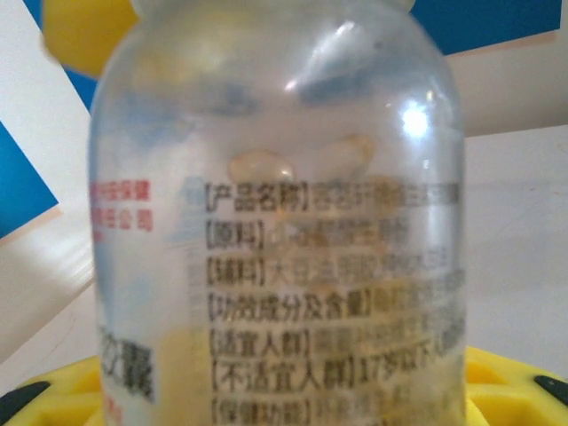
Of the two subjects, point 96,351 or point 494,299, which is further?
point 96,351

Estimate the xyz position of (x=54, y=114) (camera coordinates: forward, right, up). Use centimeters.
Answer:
(52.8, -35.2, 14.9)

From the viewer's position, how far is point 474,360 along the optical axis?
7.0 cm

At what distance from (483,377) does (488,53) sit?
24.70 inches

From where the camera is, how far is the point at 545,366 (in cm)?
24.0

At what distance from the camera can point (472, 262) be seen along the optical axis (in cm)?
34.3

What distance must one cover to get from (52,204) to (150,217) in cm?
57.0

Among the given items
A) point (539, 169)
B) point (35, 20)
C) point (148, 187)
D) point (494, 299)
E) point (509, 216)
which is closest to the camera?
point (148, 187)

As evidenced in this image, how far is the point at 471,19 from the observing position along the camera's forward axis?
53.5 centimetres

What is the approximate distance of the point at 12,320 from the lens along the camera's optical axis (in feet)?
1.536

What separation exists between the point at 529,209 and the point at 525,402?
399 mm

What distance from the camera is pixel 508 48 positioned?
1.756 feet

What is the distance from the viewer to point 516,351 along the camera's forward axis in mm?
255

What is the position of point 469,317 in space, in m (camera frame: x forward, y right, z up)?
(0.292, 0.156, -0.088)

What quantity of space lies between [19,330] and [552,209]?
679 mm

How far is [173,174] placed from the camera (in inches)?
2.12

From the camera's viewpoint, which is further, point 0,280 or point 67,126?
point 67,126
